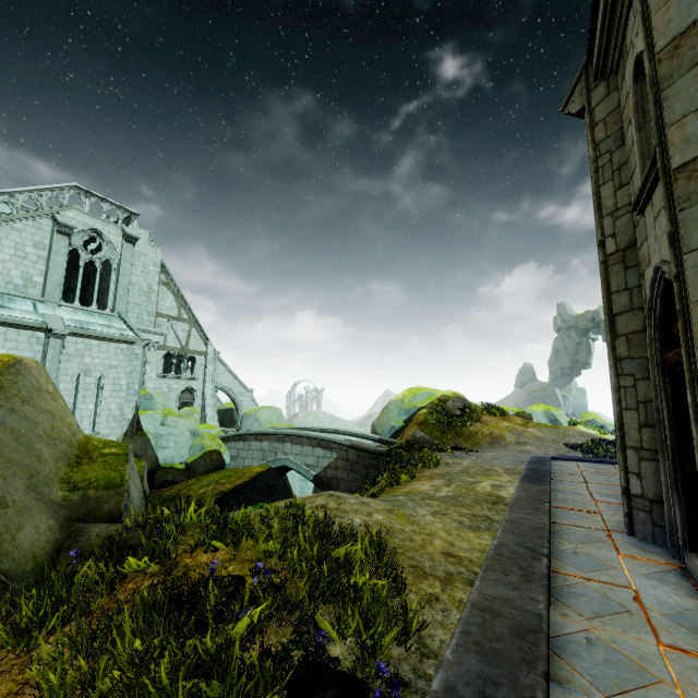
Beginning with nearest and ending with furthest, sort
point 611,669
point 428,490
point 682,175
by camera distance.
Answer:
1. point 611,669
2. point 682,175
3. point 428,490

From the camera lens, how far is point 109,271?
2241 cm

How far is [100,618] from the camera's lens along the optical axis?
3596mm

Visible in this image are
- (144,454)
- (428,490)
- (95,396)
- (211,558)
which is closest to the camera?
(211,558)

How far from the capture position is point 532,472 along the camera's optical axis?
10336 mm

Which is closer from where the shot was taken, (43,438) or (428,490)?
(43,438)

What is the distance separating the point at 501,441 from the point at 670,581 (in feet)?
47.2

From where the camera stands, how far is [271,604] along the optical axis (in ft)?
10.9

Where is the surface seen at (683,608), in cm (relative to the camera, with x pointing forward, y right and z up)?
(367, 351, -272)

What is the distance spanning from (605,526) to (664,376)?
296cm

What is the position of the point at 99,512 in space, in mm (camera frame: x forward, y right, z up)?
(6008, -4290, -2807)

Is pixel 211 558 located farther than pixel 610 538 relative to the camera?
No

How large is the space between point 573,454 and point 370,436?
9.80 meters

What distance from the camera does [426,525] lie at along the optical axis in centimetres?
606

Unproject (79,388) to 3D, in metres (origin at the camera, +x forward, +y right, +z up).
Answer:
(17.52, -13.55, -2.00)

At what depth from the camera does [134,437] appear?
19297 millimetres

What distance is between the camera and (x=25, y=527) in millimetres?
4844

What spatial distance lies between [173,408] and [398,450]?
18161 mm

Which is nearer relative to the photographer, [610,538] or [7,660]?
[7,660]

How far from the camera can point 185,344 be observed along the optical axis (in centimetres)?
2748

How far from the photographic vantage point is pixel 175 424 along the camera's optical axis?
20.8m

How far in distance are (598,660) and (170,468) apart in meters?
20.8

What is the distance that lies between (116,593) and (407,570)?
11.2 feet
